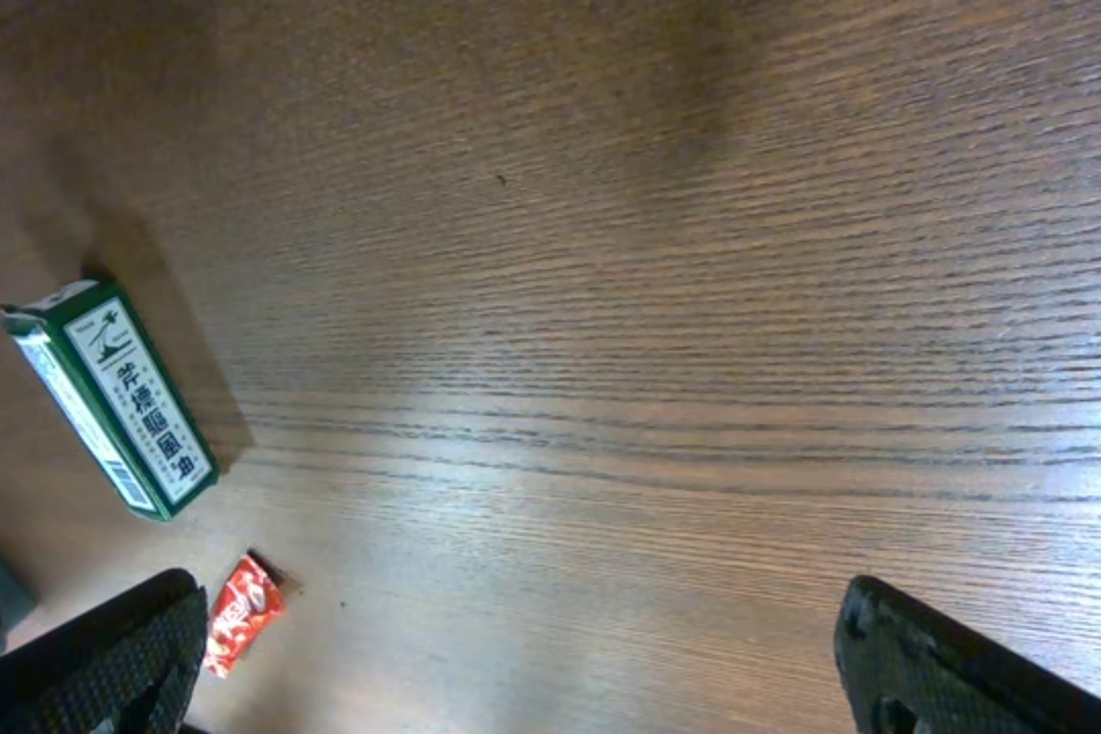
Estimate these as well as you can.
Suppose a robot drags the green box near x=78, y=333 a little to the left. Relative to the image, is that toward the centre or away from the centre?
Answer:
Away from the centre.
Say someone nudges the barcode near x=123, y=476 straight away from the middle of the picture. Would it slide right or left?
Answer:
Left.
